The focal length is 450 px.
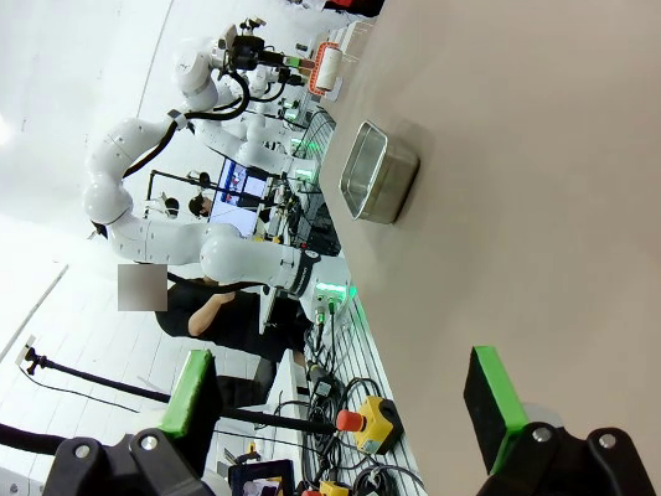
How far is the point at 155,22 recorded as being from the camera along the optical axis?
4038 mm

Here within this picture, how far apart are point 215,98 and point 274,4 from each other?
396.7 cm

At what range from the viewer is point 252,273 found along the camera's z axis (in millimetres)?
1123

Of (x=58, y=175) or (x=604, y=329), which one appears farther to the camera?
(x=58, y=175)

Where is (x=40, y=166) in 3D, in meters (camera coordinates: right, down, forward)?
(-3.208, -0.875, 4.163)

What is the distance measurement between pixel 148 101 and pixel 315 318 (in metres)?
4.06

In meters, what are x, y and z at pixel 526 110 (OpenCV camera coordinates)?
(0.186, -0.131, 0.384)

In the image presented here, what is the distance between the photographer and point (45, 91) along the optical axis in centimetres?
392.7

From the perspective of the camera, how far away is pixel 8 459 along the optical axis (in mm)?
2059

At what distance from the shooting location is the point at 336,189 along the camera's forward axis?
1.02 m

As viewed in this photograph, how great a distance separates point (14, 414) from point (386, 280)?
3.08 m

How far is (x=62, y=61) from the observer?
3.89m

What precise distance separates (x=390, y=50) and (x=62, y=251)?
449.7 centimetres

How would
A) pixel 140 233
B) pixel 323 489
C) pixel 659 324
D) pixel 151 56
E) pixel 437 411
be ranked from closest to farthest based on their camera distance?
1. pixel 659 324
2. pixel 437 411
3. pixel 323 489
4. pixel 140 233
5. pixel 151 56

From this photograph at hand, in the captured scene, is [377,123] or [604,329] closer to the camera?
[604,329]

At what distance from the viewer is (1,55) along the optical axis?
143.17 inches

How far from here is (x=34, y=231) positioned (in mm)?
4208
